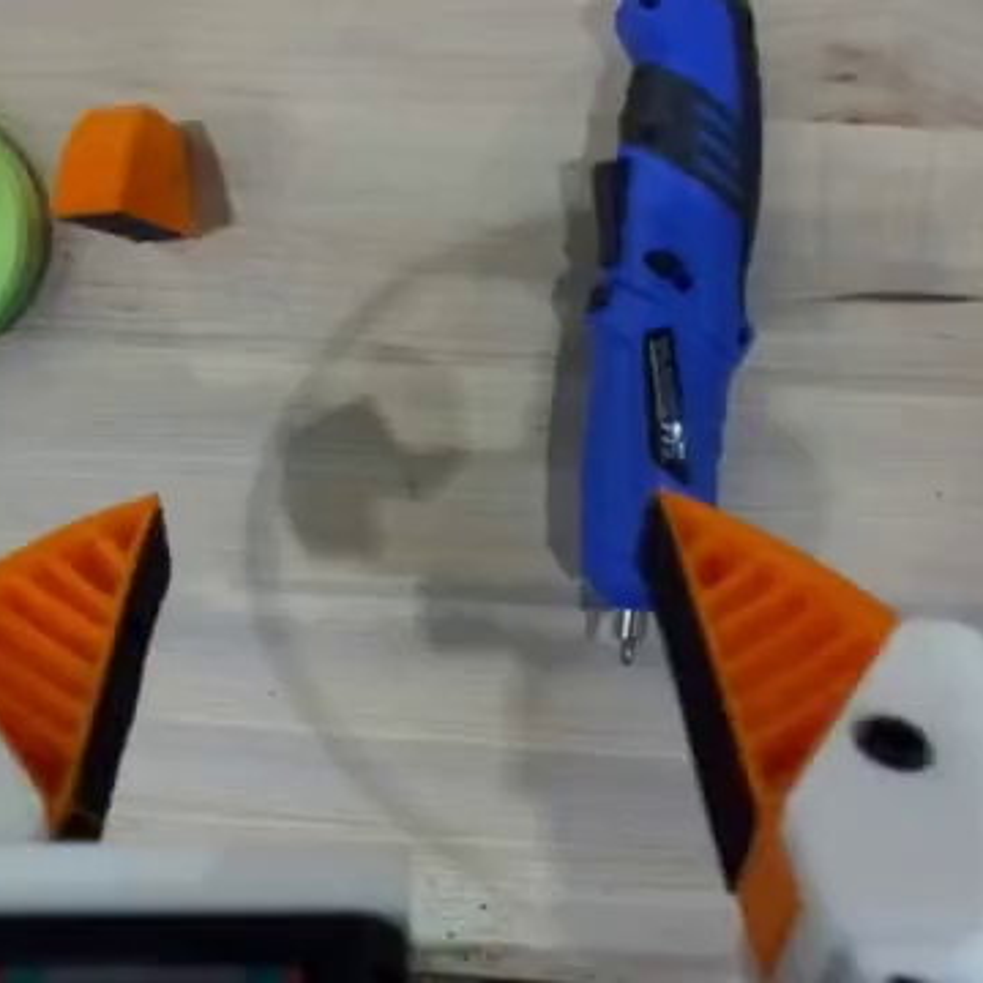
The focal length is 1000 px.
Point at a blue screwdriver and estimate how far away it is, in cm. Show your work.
Position in the image: (678, 189)
Edge pixels: (587, 327), (748, 334)
Size in pixels = √((748 − 587)² + (334 − 327)²) = 161 px
True size ≈ 5.2 cm
Distance = focal length × true size ÷ size in pixels = 1000 × 5.2 ÷ 161 = 32.3 cm
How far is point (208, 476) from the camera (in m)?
0.376
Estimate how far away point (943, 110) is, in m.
0.346
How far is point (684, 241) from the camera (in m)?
0.318
